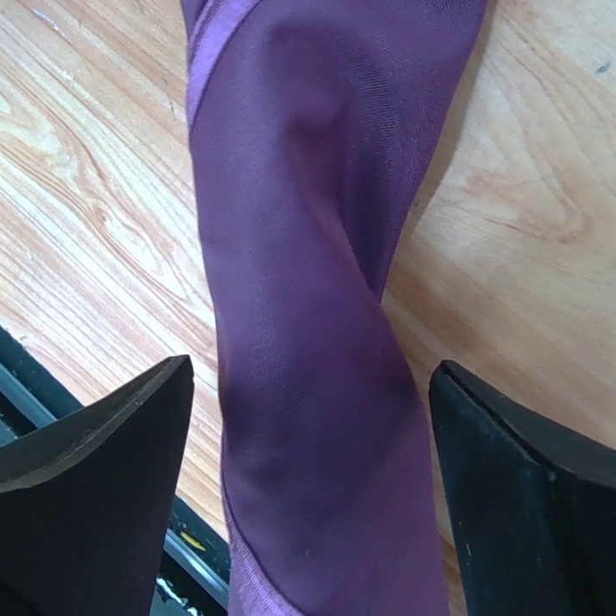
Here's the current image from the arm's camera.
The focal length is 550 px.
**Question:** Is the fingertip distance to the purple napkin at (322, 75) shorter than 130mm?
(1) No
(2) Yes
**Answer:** 2

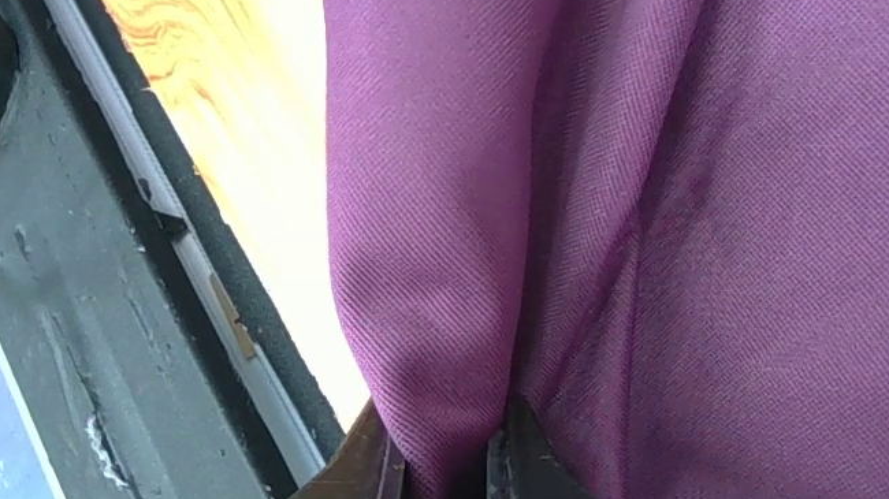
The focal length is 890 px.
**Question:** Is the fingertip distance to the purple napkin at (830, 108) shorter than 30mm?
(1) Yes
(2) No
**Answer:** 2

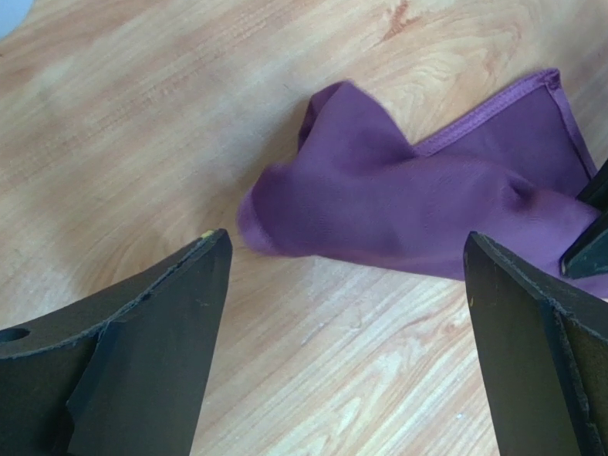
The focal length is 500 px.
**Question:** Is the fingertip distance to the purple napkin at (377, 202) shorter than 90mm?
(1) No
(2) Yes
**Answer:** 2

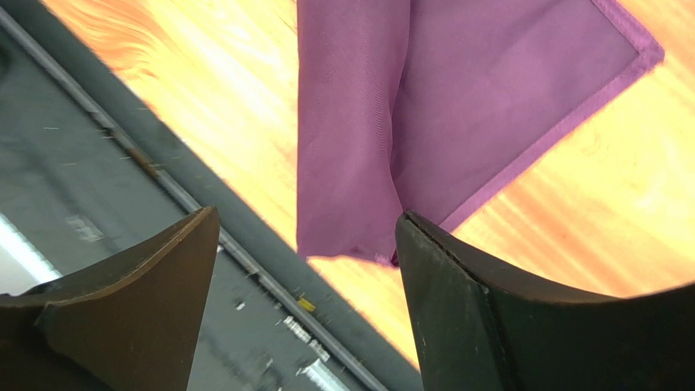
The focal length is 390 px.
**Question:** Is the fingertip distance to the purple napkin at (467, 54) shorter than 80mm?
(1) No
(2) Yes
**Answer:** 1

